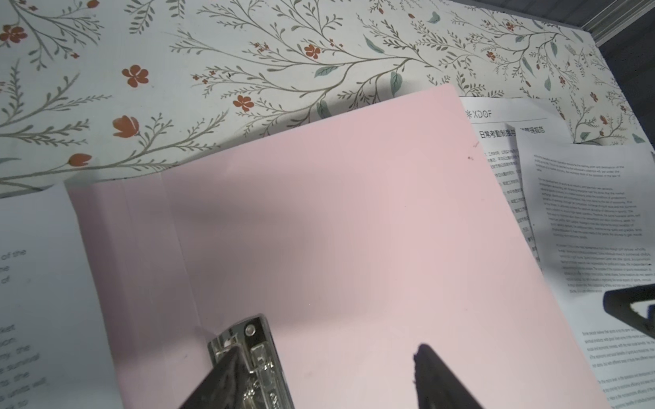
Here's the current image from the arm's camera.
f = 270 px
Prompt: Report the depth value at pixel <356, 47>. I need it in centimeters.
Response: Approx. 28 centimeters

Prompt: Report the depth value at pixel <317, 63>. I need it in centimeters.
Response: Approx. 25 centimeters

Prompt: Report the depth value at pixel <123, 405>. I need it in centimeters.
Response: Approx. 14 centimeters

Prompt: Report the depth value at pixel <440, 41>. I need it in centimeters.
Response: Approx. 33 centimeters

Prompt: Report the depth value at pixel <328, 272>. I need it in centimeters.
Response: Approx. 18 centimeters

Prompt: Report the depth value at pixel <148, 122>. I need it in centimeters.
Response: Approx. 19 centimeters

